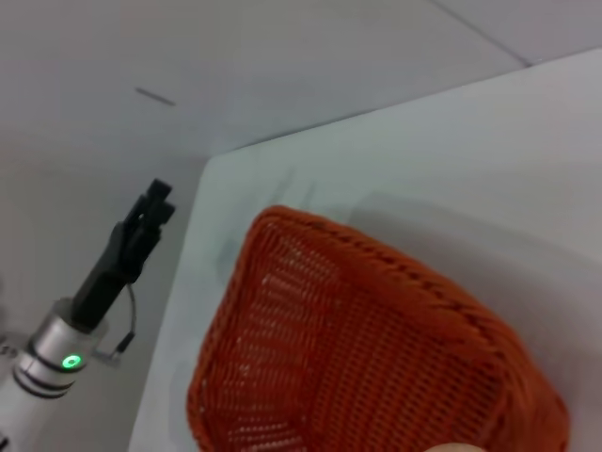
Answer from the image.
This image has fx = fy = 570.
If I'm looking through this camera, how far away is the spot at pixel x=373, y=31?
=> 38.7cm.
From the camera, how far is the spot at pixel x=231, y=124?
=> 63.2cm.
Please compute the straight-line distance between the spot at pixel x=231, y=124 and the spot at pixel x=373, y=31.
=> 27.8cm.
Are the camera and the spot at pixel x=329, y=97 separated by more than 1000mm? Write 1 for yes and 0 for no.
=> 0
